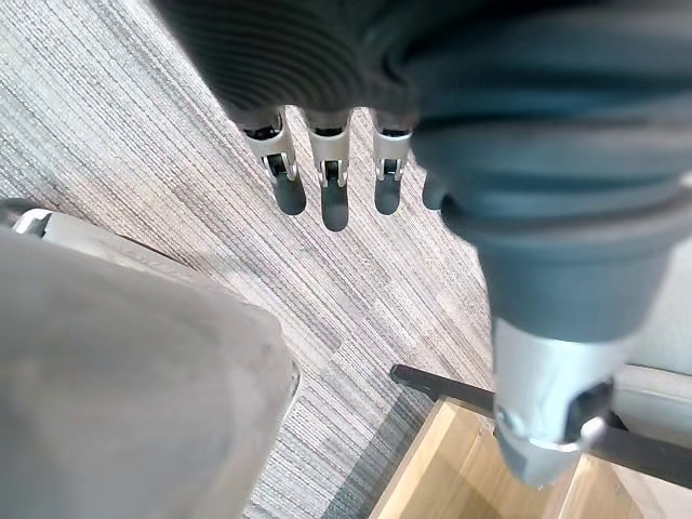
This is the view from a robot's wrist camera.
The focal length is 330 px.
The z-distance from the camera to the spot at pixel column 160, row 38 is 37.2 cm.
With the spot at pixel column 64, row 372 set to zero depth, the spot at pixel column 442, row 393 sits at 32.5 cm.
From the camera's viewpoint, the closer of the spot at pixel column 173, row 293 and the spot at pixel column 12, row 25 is the spot at pixel column 173, row 293.
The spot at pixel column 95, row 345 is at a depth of 11.5 cm.
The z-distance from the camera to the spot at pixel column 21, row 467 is 9.6 cm.
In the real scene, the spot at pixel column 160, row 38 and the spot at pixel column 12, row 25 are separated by 13.3 cm, point to point.
